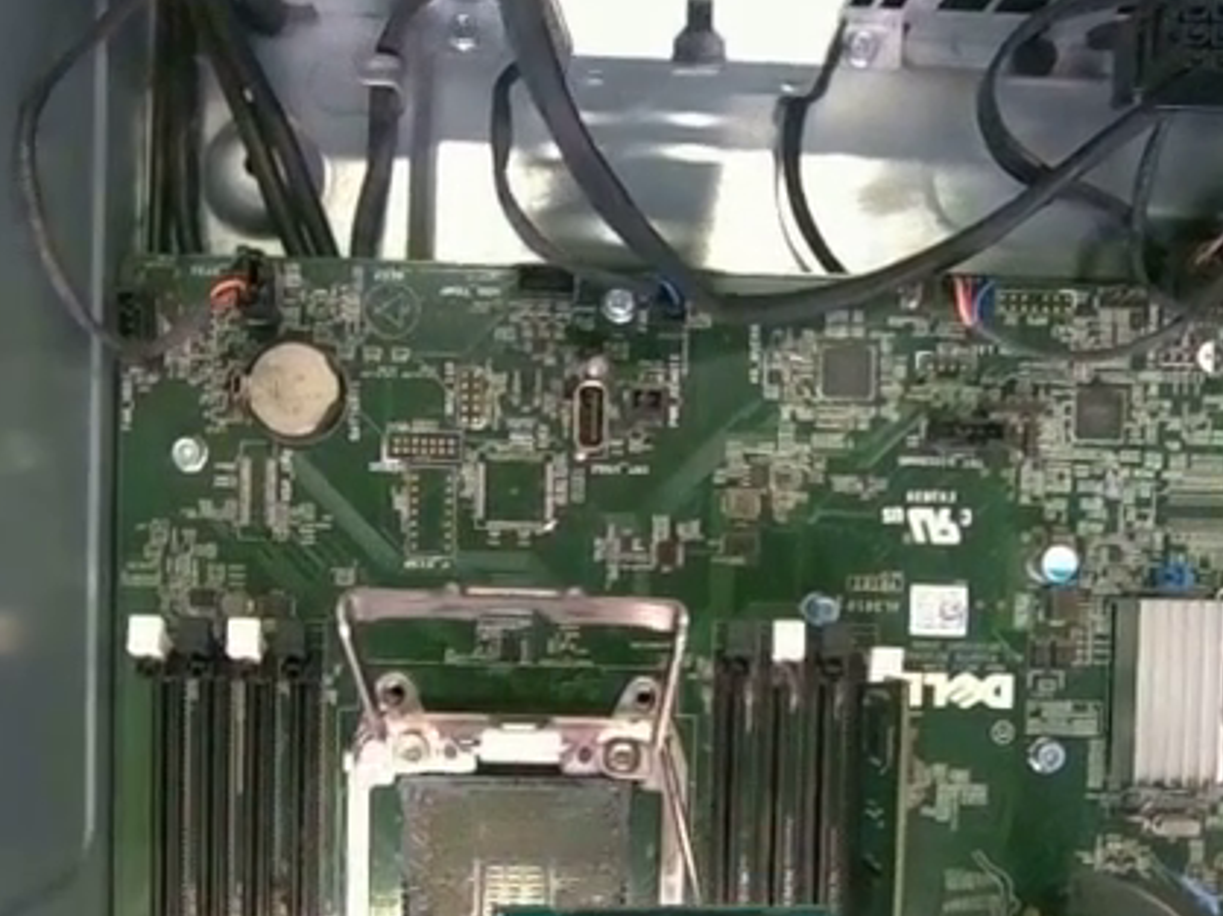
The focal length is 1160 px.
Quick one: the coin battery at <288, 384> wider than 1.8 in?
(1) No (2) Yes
(1) No
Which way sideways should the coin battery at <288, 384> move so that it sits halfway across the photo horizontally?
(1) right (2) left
(1) right
